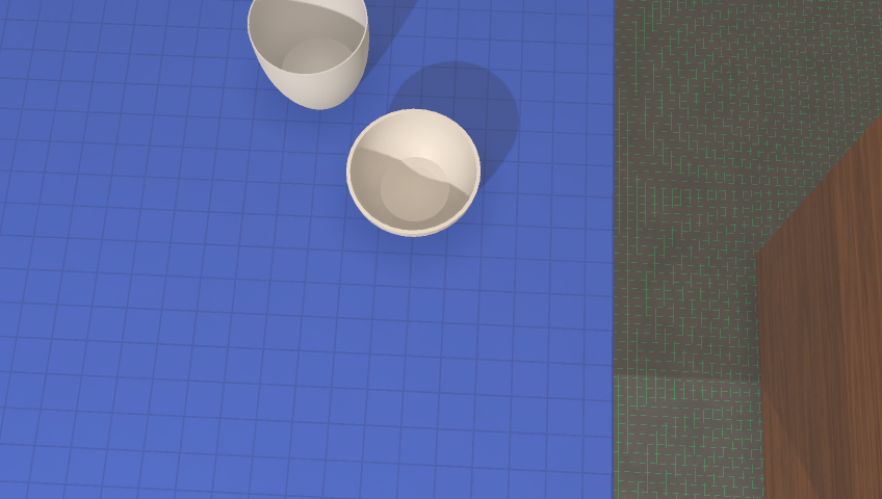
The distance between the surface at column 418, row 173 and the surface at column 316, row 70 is 13 centimetres.
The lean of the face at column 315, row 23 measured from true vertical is 15 degrees.
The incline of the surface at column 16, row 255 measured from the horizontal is 0 degrees.
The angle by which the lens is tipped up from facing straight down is 18 degrees.
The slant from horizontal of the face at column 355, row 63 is 88 degrees.
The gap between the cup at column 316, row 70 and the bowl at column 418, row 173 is 4 centimetres.
